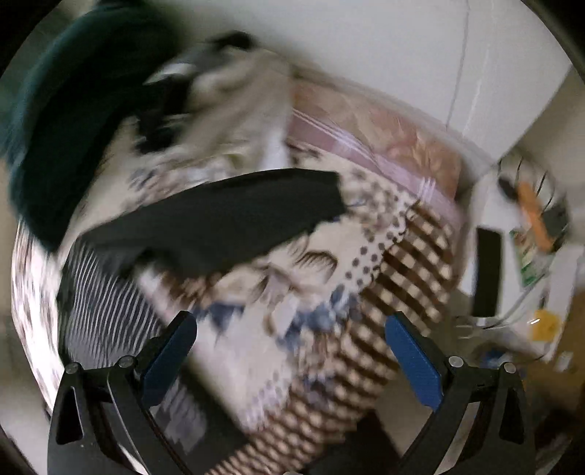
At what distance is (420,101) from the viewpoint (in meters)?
0.302

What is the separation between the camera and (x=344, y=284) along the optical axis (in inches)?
13.18

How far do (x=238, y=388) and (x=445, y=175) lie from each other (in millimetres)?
541

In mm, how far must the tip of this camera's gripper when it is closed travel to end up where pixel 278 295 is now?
218

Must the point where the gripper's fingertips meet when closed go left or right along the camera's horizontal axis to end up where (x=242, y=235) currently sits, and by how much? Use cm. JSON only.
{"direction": "left", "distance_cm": 7.5}

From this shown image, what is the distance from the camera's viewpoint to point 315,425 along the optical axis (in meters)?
0.295

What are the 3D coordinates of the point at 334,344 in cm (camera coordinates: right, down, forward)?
(6.9, 14.9, 32.0)

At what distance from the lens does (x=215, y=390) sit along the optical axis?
32.7 cm

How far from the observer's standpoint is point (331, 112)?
0.379 metres

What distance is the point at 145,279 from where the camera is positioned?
356mm

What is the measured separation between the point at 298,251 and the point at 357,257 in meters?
0.093

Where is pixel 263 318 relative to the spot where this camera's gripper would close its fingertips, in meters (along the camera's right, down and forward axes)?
(-0.042, 0.076, 0.210)

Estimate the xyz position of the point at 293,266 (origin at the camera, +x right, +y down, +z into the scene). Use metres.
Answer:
(0.005, 0.029, 0.348)

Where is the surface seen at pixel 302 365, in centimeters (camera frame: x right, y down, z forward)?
(2.1, 18.6, 32.0)

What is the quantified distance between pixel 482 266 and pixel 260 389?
17.71 inches

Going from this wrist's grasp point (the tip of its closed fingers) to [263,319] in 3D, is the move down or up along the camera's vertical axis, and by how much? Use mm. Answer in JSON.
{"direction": "down", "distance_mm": 77}

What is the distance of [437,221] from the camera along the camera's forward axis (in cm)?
32.9

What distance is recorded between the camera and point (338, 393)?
0.303m

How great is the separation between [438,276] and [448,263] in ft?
0.099

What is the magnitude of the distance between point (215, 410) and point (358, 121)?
1.988 feet

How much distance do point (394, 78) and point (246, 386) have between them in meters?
0.604

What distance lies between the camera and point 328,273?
1.116 feet
